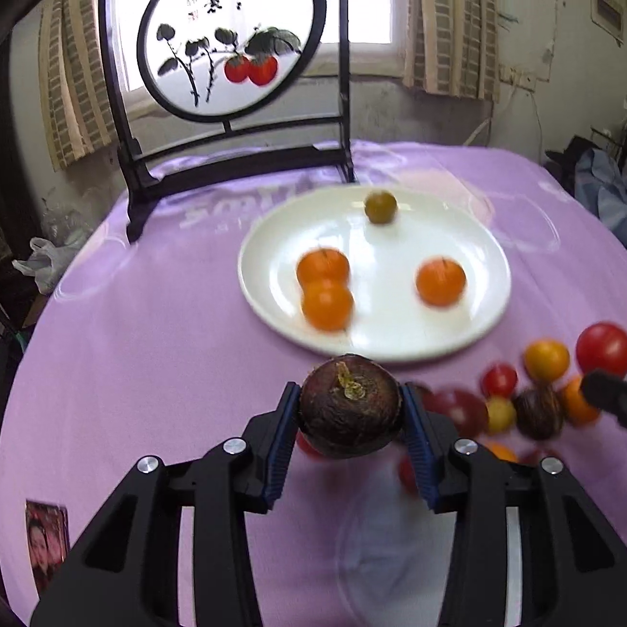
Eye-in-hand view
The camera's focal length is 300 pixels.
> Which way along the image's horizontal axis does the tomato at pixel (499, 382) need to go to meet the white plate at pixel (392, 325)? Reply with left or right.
left
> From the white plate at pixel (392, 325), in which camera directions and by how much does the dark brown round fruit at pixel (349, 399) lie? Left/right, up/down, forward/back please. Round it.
4cm left, 2cm down and 14cm back
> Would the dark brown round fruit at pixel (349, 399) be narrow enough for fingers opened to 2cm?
no
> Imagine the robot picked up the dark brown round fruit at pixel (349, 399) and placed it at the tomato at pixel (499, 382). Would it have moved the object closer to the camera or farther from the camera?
farther
